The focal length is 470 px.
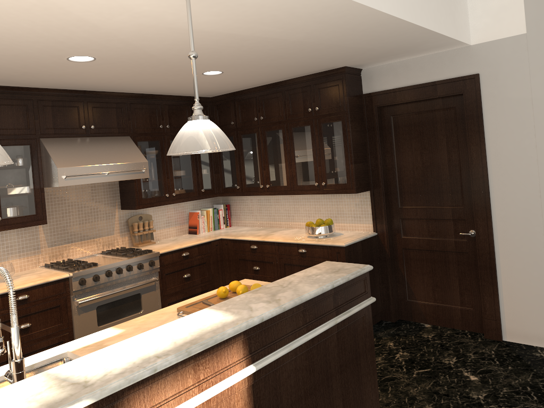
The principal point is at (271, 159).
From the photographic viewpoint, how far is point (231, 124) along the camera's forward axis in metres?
5.70

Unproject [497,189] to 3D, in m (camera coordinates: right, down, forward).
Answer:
(1.94, 0.26, 4.04)

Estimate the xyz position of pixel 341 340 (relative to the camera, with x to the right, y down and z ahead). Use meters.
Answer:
(0.36, 0.95, 2.46)

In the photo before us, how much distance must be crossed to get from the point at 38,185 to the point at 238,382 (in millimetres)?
3171

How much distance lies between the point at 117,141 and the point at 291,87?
1.91m

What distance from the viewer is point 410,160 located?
4.64 m

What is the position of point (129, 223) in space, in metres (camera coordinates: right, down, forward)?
(-1.58, 0.71, 5.19)

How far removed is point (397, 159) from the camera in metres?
4.73

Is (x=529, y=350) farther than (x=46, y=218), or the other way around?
(x=46, y=218)

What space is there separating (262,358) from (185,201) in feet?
12.0

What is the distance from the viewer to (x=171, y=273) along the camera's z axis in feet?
16.2

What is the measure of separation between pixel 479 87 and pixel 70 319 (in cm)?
409

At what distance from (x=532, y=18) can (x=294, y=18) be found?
7.21 ft

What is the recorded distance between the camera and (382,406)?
3.20 m

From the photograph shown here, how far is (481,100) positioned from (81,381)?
3737mm

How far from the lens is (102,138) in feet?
15.5

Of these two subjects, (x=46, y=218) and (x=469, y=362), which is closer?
(x=469, y=362)

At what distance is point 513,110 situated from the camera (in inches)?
154

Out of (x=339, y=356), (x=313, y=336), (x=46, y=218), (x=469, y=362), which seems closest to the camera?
(x=313, y=336)

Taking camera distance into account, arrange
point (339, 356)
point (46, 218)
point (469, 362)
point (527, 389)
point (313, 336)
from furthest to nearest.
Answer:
point (46, 218)
point (469, 362)
point (527, 389)
point (339, 356)
point (313, 336)

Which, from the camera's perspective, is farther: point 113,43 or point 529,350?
point 529,350

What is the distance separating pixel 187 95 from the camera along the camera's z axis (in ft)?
18.3

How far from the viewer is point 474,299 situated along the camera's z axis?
4297mm
